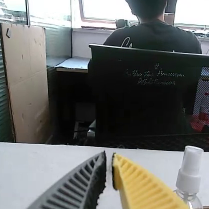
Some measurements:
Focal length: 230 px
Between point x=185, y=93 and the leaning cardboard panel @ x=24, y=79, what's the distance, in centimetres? 81.3
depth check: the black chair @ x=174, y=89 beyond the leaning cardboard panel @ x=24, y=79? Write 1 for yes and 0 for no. 0
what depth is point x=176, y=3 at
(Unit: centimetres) 211.5
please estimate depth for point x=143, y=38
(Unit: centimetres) 88.6
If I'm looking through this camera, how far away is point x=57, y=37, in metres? 1.699
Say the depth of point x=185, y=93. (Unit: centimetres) 66.4
